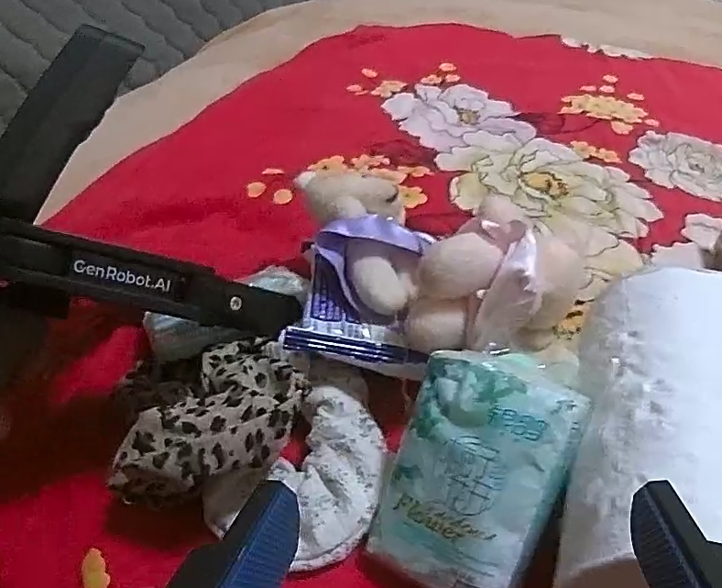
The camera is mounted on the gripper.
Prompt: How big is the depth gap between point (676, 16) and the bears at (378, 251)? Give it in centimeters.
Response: about 76.5 centimeters

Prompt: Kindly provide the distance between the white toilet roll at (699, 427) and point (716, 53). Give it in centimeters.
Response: about 91.6 centimeters

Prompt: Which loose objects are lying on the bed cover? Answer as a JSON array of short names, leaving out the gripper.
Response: ["plush toys", "purple packet", "green tissue pack", "white roll", "animal-print scrunchie", "white patterned scrunchie", "pale wrapped packet"]

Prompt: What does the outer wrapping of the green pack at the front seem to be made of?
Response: It seems to be made of thin, shiny plastic film.

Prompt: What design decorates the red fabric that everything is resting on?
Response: It has large pale flowers with clusters of small yellow-orange blossoms.

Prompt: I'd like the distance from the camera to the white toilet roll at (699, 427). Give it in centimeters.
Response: about 12.8 centimeters

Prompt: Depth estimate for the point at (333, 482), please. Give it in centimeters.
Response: about 19.1 centimeters

